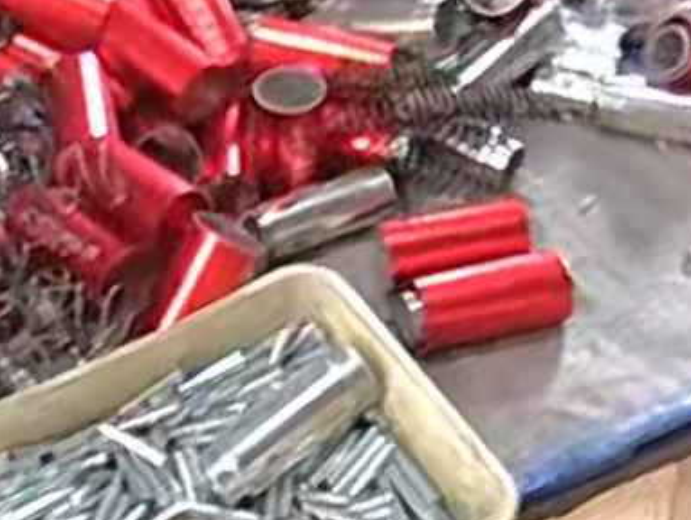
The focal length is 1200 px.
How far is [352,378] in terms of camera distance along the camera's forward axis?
42.7 centimetres

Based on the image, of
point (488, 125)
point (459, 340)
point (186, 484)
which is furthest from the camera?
point (488, 125)

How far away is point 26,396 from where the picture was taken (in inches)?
16.99

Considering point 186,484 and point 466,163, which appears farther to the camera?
point 466,163

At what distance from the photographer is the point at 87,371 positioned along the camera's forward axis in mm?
440

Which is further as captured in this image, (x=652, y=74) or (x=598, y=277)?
(x=652, y=74)

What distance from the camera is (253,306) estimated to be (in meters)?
0.46

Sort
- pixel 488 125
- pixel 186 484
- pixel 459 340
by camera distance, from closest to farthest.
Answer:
pixel 186 484, pixel 459 340, pixel 488 125

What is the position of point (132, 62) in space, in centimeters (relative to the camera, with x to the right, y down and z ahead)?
(-9.6, -8.8, 54.2)

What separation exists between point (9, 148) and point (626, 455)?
0.916ft

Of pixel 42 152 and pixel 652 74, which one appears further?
pixel 652 74

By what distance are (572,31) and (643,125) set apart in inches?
2.80

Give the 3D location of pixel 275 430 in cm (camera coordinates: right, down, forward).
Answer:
(-2.5, 6.0, 41.8)

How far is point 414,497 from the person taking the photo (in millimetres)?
422

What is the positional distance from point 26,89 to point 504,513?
289mm

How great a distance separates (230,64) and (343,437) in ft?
0.65

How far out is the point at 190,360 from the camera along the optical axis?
0.45 m

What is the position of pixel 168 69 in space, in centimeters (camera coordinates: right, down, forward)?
(-7.8, -8.3, 52.9)

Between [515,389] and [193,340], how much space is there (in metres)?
0.13

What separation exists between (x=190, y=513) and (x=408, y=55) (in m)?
0.25

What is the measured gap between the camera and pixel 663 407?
45.4 centimetres

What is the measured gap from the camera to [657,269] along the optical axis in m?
0.52

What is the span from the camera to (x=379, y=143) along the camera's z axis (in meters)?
0.54
